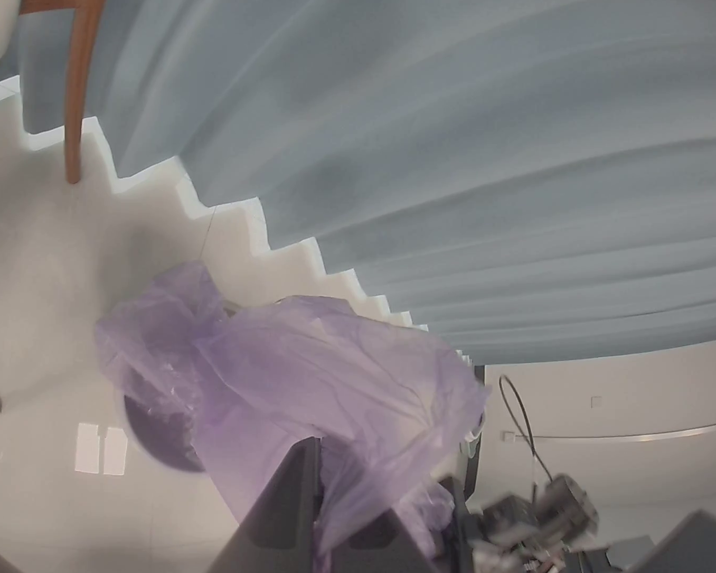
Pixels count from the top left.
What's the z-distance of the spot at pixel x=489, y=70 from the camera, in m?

0.312 meters.

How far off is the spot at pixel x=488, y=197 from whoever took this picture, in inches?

20.9 inches.

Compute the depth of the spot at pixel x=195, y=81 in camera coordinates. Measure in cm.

26.6 centimeters.

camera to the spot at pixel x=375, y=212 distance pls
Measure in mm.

483 millimeters.

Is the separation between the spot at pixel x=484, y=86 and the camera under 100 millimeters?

No.

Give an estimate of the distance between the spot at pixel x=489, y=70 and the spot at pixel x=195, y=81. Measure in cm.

39.6 centimeters.

